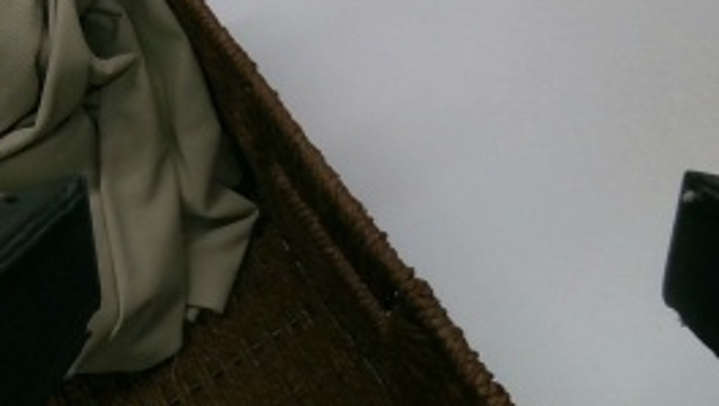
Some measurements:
**Question:** how far is it the dark wicker basket at pixel (341, 391) to the crumpled beige cloth at pixel (55, 104)
No need to be exact.
**Answer:** around 16 cm

**Question:** What depth does the camera see the dark wicker basket at pixel (341, 391) at? No need to be exact.
**Answer:** around 26 cm

**Question:** quick q: point (458, 107) farther from cam than point (273, 173)?
**Answer:** yes

**Question:** Depth reading at the crumpled beige cloth at pixel (55, 104)? No need to be exact.
**Answer:** around 20 cm

**Question:** Which is closest to the camera between point (516, 391) and point (322, 175)?
**Answer:** point (322, 175)

**Question:** Determine whether point (17, 181) or point (311, 151) is closer to the camera.
**Answer:** point (311, 151)

